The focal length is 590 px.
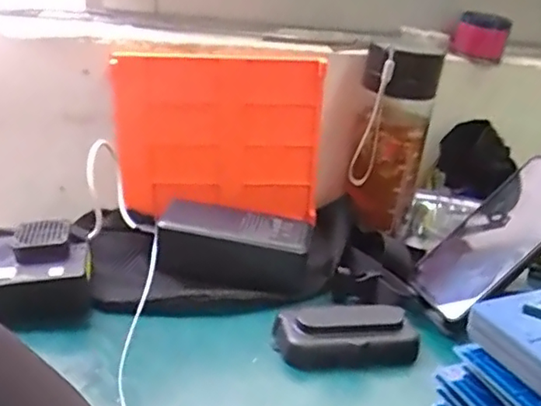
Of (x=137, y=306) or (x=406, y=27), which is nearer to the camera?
(x=137, y=306)

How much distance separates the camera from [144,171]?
58.0 centimetres

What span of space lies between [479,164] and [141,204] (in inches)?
13.77

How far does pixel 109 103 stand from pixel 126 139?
0.040 metres

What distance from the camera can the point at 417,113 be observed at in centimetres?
59.3

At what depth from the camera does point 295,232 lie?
51.9 centimetres

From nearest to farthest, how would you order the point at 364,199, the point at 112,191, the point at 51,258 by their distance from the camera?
1. the point at 51,258
2. the point at 112,191
3. the point at 364,199

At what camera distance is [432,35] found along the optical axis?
2.025ft

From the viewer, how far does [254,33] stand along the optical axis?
0.602 m

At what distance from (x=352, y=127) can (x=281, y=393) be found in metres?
0.289

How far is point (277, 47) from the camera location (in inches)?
22.90

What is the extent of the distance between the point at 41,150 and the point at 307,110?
258 millimetres

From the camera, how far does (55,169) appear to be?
570mm

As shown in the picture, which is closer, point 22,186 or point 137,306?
point 137,306

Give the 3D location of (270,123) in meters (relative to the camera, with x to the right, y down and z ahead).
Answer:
(0.000, -0.075, 0.558)

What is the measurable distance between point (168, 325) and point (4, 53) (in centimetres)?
31.1

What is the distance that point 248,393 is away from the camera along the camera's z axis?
0.410m

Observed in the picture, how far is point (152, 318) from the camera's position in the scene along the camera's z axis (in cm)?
46.6

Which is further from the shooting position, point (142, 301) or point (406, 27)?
point (406, 27)

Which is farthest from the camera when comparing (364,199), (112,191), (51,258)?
(364,199)

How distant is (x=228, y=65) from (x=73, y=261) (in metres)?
0.221

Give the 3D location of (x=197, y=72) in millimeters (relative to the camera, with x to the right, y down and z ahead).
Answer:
(-67, -119, 541)

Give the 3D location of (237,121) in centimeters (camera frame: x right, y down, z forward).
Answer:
(-3.1, -7.7, 55.7)
